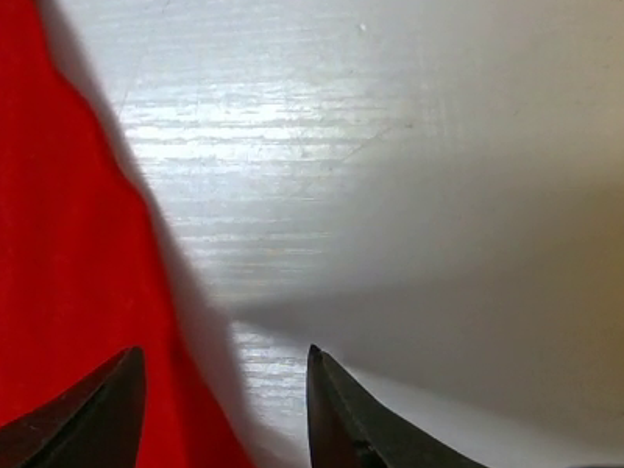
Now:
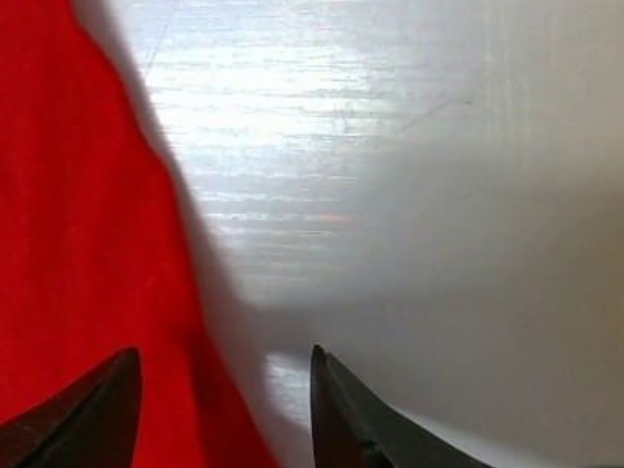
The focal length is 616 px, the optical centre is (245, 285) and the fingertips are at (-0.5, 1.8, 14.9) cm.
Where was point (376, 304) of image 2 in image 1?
[339, 314]
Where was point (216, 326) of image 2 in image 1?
[194, 343]
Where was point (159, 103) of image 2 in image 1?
[133, 138]
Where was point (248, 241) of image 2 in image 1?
[220, 260]
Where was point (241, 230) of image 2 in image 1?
[212, 251]
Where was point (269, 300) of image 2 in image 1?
[241, 315]
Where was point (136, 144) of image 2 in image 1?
[113, 176]
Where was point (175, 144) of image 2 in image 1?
[149, 174]
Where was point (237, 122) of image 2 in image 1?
[205, 152]
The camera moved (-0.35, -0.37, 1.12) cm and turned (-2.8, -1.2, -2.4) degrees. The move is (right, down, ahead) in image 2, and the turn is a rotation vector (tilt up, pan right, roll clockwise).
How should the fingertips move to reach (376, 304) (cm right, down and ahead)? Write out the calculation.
Same point in image 1: (339, 314)
Lens distortion: small
Without the rotation = (339, 314) rotated by (2.8, 1.2, 2.4) degrees = (351, 288)
Disparity in x = 351 - 376 = -25 px
Pixels from centre = 351 - 245 = 106 px
Depth = (focal length * move right - pixels from centre * move ahead) / disparity = (616 * (-0.35) - 106 * 1.12) / (-25) = (-215.6 - 118.72) / (-25) = -334.32 / (-25) = 13.4 cm
Right of the camera = (x - centre x) * depth / focal length = (376 - 245) * 13.4 / 616 = 2.8 cm
Down from the camera = (y - centre y) * depth / focal length = (304 - 285) * 13.4 / 616 = 0.4 cm
Offset = (right, down, depth) - fingertips = (2.8, 0.4, 13.4) - (-0.5, 1.8, 14.9) = (3.3, -1.4, -1.5) cm
If I closed now, would that point be between the fingertips? no
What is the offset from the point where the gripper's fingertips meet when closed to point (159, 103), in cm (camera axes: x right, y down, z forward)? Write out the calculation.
Same point in image 1: (133, 138)
Lens distortion: small
Without the rotation = (133, 138) rotated by (2.8, 1.2, 2.4) degrees = (152, 102)
Disparity in x = 152 - 159 = -7 px, too small to triangulate
Depth by eye ≈ 14.5 cm
Right of the camera = (x - centre x) * depth / focal length = (159 - 245) * 14.5 / 616 = -2.0 cm
Down from the camera = (y - centre y) * depth / focal length = (103 - 285) * 14.5 / 616 = -4.3 cm
Offset = (right, down, depth) - fingertips = (-2.0, -4.3, 14.5) - (-0.5, 1.8, 14.9) = (-1.5, -6.1, -0.4) cm
If I closed now, would that point be between the fingertips? no
